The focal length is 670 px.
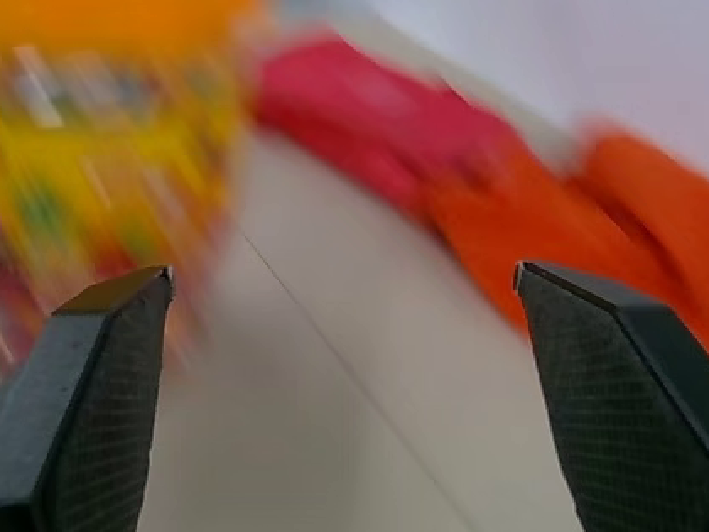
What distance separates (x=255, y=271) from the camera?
40.6cm

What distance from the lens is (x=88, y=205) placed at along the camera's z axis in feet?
0.731

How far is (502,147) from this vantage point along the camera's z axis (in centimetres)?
55.5

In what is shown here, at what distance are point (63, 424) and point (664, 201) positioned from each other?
470 millimetres

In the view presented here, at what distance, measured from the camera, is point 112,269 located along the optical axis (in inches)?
9.51

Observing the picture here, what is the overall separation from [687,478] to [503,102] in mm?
673

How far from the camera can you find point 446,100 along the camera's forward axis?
61.8cm

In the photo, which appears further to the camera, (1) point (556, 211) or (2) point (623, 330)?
(1) point (556, 211)

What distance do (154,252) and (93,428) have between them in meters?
0.188

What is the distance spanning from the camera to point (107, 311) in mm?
75

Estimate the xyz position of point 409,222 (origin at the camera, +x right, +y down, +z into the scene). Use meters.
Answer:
(0.039, -0.032, 0.487)

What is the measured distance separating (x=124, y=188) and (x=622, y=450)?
19.0cm

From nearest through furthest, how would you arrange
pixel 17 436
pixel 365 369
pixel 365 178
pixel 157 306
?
pixel 17 436
pixel 157 306
pixel 365 369
pixel 365 178

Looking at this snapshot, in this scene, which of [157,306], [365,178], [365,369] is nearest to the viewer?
[157,306]

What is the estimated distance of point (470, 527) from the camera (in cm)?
29.0

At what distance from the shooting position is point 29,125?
0.201m

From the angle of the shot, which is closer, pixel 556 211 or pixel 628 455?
pixel 628 455

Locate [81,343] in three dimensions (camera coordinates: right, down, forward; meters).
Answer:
(-0.029, 0.008, 0.070)

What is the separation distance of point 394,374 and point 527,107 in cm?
43.6

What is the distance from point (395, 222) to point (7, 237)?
0.303 metres

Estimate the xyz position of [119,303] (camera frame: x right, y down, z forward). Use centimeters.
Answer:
(-2.9, 0.5, 8.0)

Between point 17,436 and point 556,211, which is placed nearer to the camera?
point 17,436

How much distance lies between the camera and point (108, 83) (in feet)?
0.657
